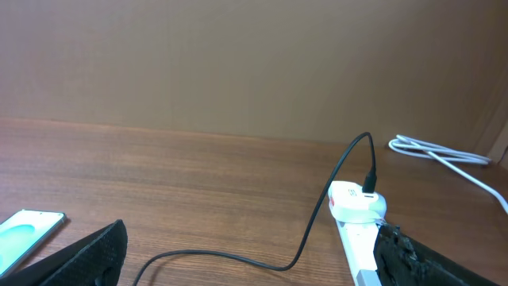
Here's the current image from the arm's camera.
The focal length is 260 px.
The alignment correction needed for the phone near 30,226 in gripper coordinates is 0.284 m to the left and 0.162 m down.
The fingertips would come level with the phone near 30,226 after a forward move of 0.179 m.
